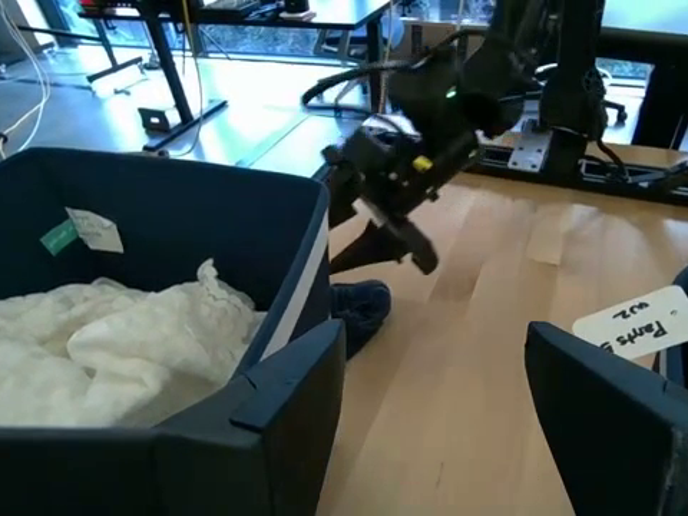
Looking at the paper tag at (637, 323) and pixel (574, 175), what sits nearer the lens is the paper tag at (637, 323).
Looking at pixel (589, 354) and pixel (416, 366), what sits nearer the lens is pixel (589, 354).
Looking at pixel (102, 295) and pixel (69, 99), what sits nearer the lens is pixel (102, 295).
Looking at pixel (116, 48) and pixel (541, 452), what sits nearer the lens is pixel (541, 452).
